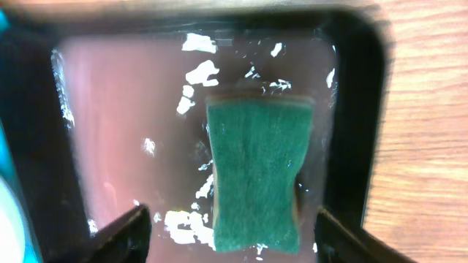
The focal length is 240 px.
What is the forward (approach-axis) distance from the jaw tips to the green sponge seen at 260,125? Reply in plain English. The axial distance from the jaws to the green sponge seen at 260,125 is 1.6in.
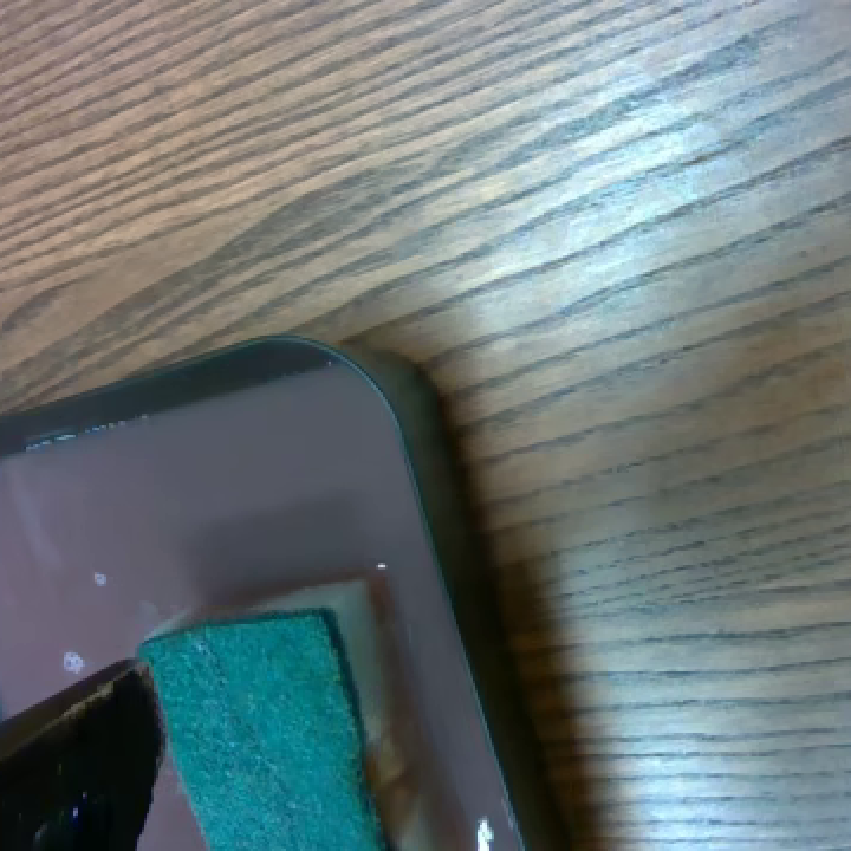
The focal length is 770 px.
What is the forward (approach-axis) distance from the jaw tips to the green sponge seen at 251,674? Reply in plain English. The axial distance from the jaws to the green sponge seen at 251,674 is 2.6in.
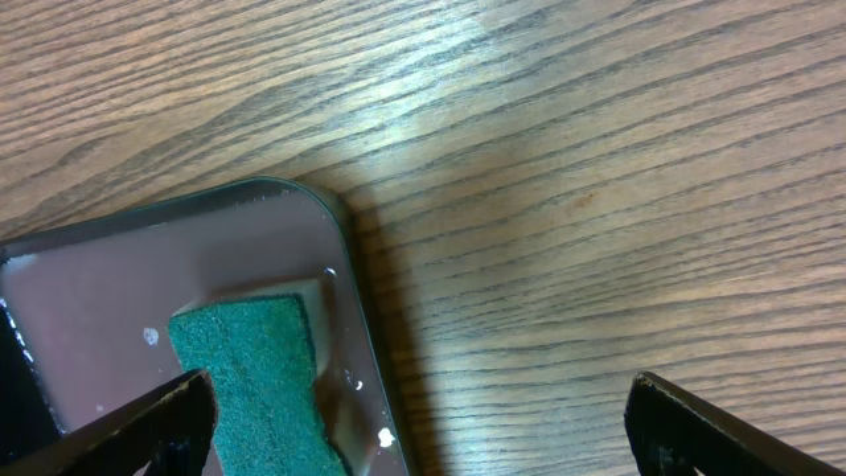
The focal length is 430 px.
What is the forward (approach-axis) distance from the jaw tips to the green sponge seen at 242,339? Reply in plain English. The axial distance from the jaws to the green sponge seen at 242,339 is 2.2in.
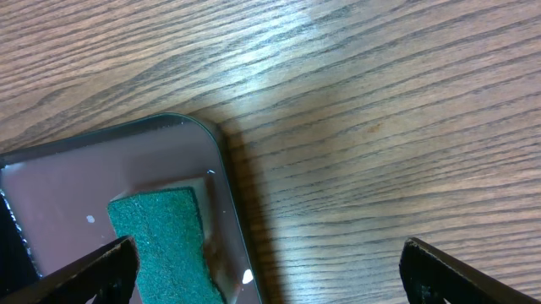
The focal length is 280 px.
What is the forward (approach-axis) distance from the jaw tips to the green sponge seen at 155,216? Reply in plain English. The axial distance from the jaws to the green sponge seen at 155,216 is 2.2in.
